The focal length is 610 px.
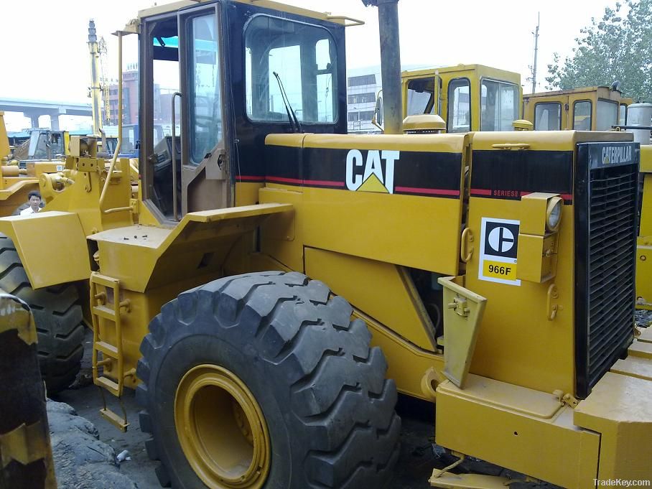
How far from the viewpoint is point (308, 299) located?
10.0 feet

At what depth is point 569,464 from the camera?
2.53 metres

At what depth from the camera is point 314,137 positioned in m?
3.61

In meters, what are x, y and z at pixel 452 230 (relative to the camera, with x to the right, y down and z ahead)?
(0.62, -0.07, 3.02)

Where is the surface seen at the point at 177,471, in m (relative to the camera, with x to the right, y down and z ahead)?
(-0.82, 1.25, 3.38)

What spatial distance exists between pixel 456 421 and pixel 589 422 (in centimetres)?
61

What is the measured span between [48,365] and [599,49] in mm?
27261

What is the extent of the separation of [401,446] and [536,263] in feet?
6.48

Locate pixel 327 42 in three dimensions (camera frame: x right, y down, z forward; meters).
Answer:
(0.01, -1.41, 4.30)

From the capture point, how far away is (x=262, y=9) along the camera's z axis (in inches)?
150

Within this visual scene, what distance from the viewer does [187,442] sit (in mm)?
3361

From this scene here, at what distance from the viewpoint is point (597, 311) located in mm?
2877

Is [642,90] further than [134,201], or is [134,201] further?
[642,90]

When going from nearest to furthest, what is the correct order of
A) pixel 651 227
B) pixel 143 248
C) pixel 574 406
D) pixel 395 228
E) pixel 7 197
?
1. pixel 574 406
2. pixel 395 228
3. pixel 143 248
4. pixel 651 227
5. pixel 7 197

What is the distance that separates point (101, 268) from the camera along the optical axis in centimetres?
428

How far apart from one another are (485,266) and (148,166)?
8.46 ft

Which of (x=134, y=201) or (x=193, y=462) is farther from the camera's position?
(x=134, y=201)

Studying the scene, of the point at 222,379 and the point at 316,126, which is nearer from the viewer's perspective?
the point at 222,379

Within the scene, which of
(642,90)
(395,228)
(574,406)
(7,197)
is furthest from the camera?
(642,90)

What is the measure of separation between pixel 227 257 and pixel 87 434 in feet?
5.16

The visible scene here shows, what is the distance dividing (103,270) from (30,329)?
111 inches

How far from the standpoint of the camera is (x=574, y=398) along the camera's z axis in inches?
108

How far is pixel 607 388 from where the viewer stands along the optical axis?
2.75m
